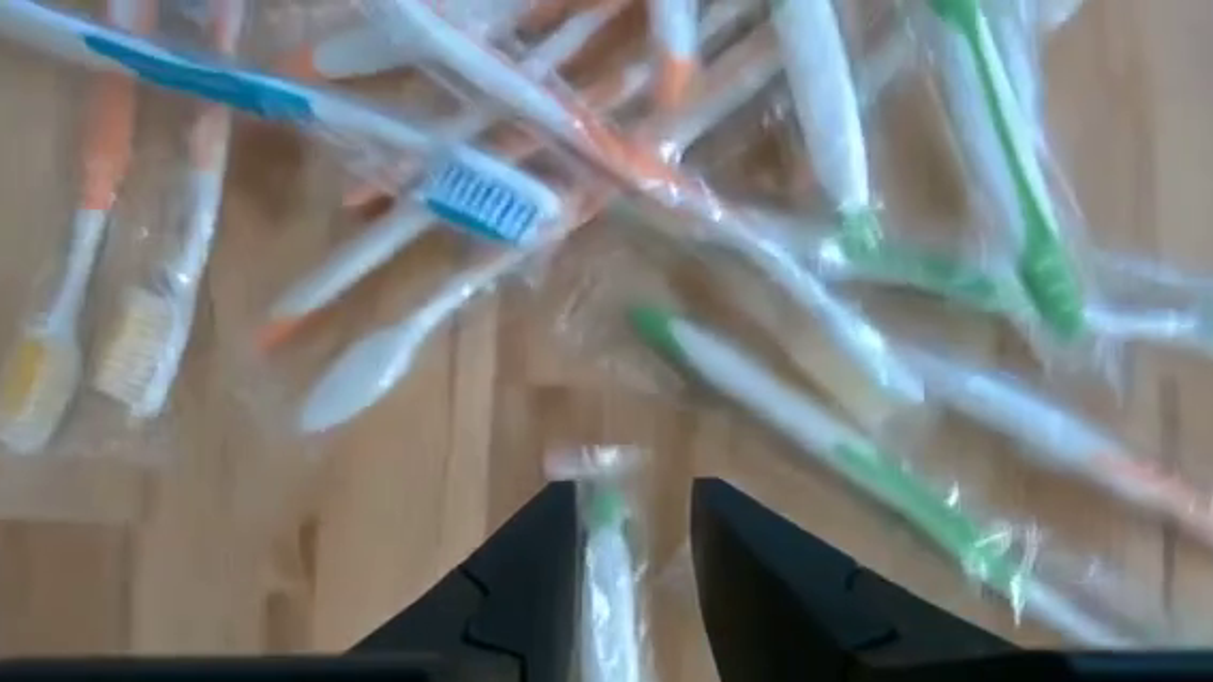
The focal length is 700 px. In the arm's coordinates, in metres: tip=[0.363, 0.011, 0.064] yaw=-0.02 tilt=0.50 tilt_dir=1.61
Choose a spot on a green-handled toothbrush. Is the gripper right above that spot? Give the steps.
Green-handled toothbrush: at (1047, 274)
Going straight down, the gripper lands at: (627, 494)
Offset right in the image ~ 0.099 m
Offset up in the image ~ 0.051 m
Image right, in the arm's axes = (cos(yaw), sin(yaw)) = (cos(-0.02), sin(-0.02)) = (1.000, -0.020)
Image up, in the arm's axes = (-sin(yaw), cos(yaw)) = (0.020, 1.000)
Move = offset right * image right + offset up * image up = 0.099 * (1.000, -0.020) + 0.051 * (0.020, 1.000) = (0.100, 0.049) m
Target = tip + move = (0.363, 0.011) + (0.100, 0.049) = (0.463, 0.060) m
Length of the move = sqrt(0.100**2 + 0.049**2) = 0.111 m
Lined up (within 0.02 m)? 0.111 >= 0.02, so no
